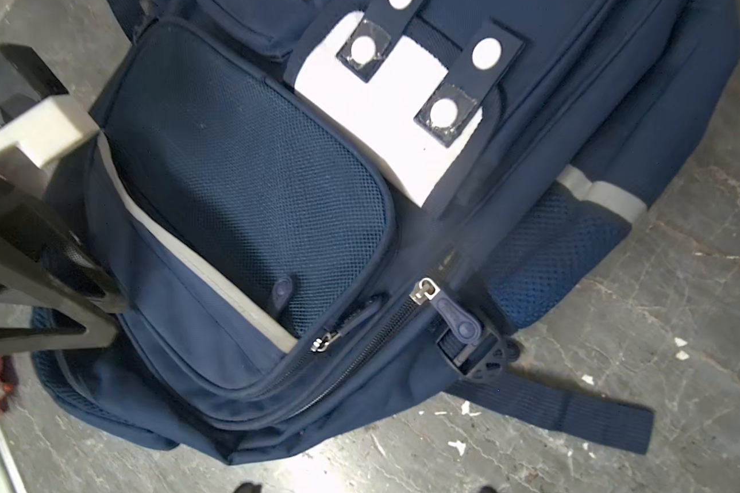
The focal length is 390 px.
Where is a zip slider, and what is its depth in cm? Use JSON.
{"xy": [465, 326], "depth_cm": 19.6}
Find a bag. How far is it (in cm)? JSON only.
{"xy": [399, 122], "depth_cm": 21.7}
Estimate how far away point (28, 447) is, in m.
0.364
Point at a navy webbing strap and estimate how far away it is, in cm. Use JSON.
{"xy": [610, 423], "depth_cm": 23.1}
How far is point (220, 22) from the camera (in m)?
0.261
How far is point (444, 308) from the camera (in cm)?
20.1
